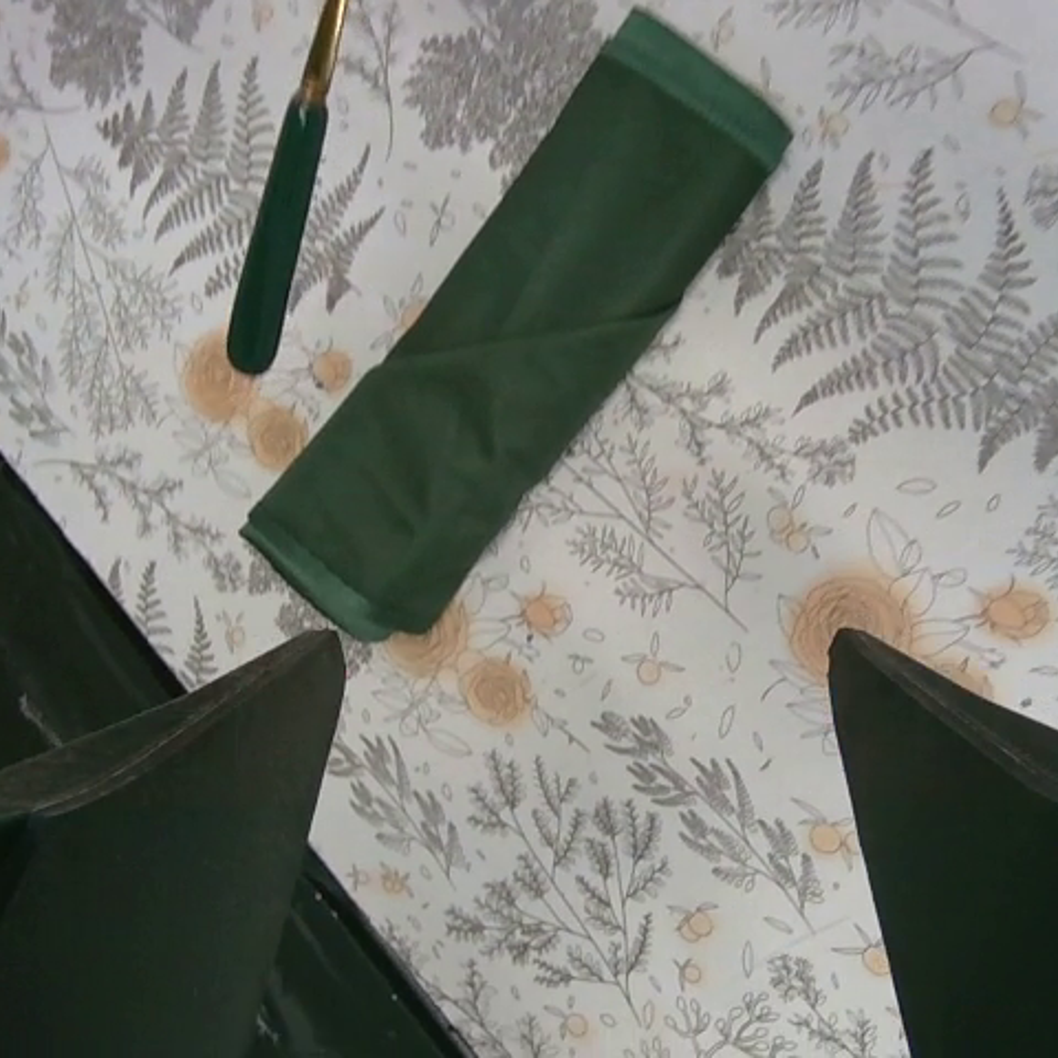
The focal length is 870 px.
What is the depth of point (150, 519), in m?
0.40
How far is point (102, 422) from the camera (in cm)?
40.3
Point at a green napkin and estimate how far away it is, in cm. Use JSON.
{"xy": [662, 148], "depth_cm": 30.8}
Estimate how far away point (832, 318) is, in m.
0.31
